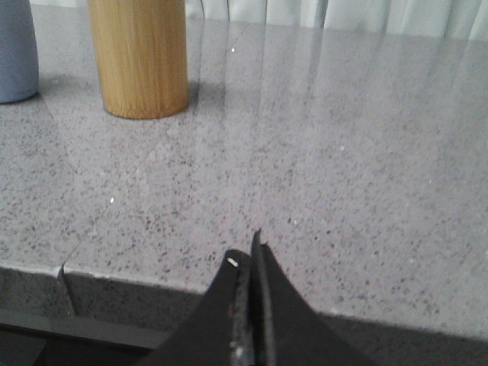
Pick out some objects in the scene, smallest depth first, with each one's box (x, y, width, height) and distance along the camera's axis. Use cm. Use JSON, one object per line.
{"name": "orange cylinder", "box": [88, 0, 100, 119], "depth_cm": 30.4}
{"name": "blue cylinder", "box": [0, 0, 39, 103], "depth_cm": 34.4}

